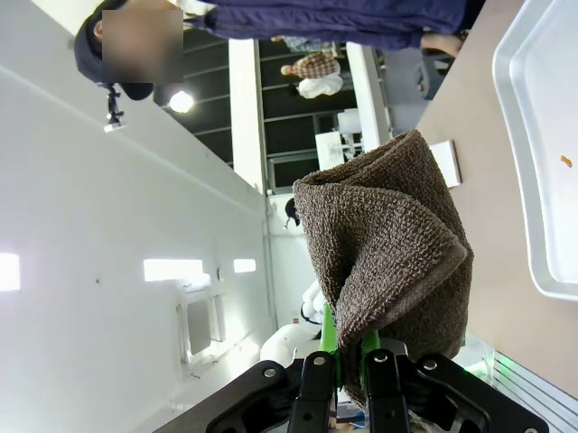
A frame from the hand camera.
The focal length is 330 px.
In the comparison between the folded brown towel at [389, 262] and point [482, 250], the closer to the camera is the folded brown towel at [389, 262].
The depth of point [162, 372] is 240 cm.
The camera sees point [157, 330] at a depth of 248 cm.
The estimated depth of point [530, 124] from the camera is 35 cm.
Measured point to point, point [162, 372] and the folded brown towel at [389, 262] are 278 cm apart.
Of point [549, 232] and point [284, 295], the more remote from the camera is point [284, 295].
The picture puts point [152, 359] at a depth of 232 cm.
